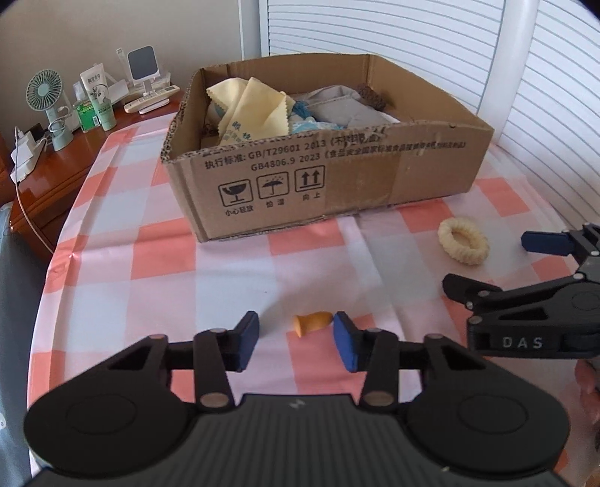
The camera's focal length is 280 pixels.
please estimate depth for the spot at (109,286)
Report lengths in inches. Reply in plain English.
The spot at (109,286) lies at roughly 7 inches from the camera.

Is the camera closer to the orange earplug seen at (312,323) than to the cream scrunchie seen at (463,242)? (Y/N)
Y

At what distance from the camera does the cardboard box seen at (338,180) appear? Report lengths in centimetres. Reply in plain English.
The distance from the camera to the cardboard box seen at (338,180) is 19 centimetres.

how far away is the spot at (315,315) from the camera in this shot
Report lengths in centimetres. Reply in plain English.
The spot at (315,315) sits 17 centimetres from the camera.

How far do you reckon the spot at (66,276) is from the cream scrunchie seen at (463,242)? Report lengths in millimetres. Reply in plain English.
From the spot at (66,276) to the cream scrunchie seen at (463,242) it is 340 millimetres.

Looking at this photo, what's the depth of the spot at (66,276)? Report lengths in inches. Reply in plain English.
In this image, the depth of the spot at (66,276) is roughly 7 inches.

